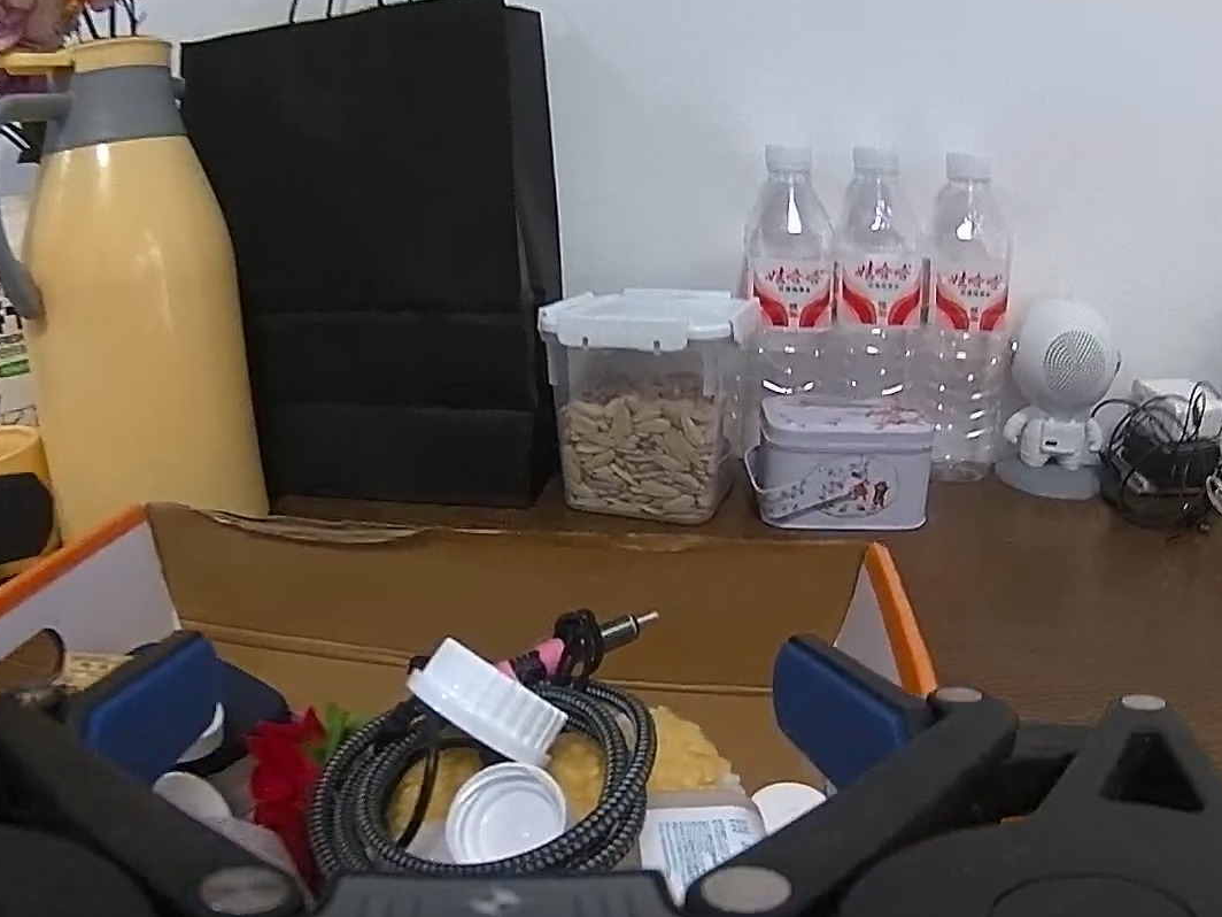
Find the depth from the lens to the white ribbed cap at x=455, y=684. 19.8 cm
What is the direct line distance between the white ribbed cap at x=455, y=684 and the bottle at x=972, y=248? 47.7 cm
